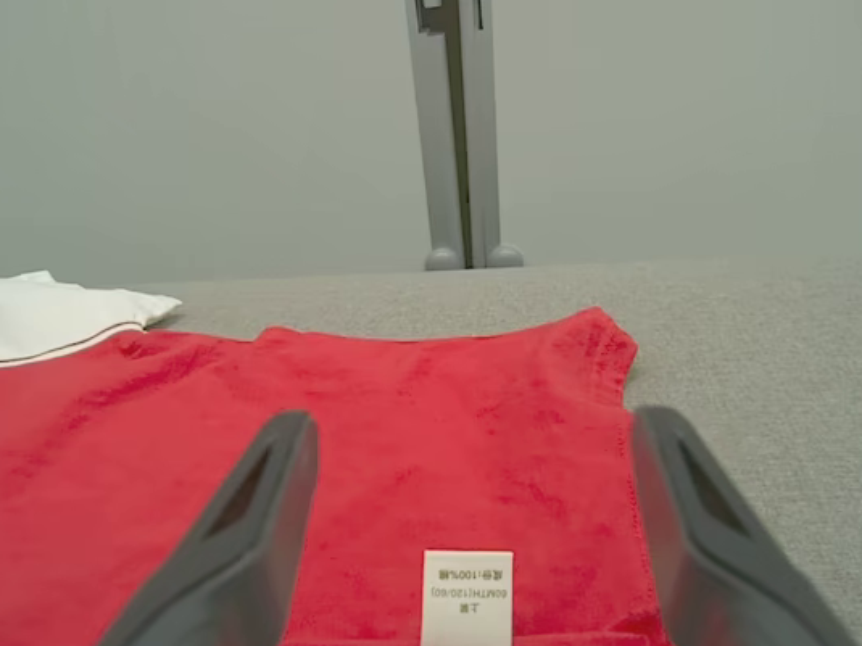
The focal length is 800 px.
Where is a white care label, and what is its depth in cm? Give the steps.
Location: (464, 630)
Endpoints: (422, 608), (511, 608)
Span in the image = 511 - 422 = 89 px
Actual span: about 2.5 cm
Depth = focal length * actual span / span in the image = 800 * 2.5 / 89 = 22.5 cm
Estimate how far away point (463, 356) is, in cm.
38.4
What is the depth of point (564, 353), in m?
0.351
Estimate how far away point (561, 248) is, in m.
0.882
